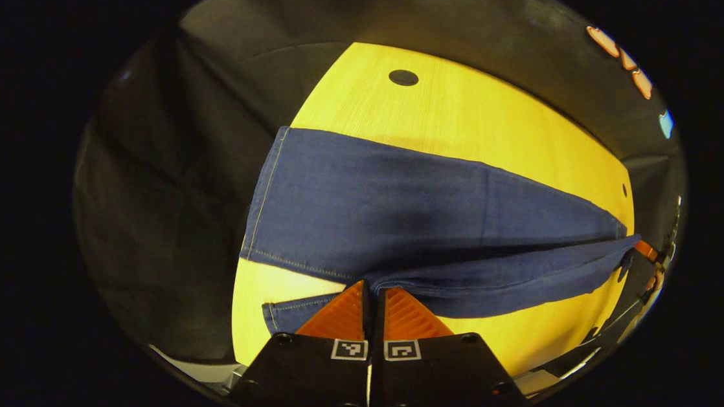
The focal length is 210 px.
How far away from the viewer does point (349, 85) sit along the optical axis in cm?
27.6

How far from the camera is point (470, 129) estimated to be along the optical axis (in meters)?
0.259

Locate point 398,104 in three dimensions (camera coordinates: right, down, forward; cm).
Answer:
(5.1, -16.4, 26.7)

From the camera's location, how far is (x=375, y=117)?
26.0 centimetres

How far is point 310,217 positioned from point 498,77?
1.602 ft

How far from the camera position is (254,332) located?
0.200 metres

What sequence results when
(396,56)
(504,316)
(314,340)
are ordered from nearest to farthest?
(314,340) → (504,316) → (396,56)

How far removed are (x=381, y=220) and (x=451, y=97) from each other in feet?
0.838

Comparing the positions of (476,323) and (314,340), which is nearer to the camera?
(314,340)

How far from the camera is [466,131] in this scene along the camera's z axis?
0.258 metres

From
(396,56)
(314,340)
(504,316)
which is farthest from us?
(396,56)

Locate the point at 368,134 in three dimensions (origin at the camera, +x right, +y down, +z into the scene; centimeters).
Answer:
(0.8, -10.1, 25.4)

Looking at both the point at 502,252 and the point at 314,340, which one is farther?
the point at 502,252

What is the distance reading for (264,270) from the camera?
0.217 meters

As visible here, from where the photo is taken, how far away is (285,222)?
0.749ft

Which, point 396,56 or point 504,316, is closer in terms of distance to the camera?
point 504,316

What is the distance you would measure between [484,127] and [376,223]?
238mm

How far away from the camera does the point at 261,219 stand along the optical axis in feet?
0.753

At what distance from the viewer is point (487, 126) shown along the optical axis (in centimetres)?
26.2

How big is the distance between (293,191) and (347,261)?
11.1 centimetres

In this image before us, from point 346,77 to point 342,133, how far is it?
0.135 metres

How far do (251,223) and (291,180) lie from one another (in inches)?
3.09

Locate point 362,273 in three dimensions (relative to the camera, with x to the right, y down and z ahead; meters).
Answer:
(0.000, 0.086, 0.213)
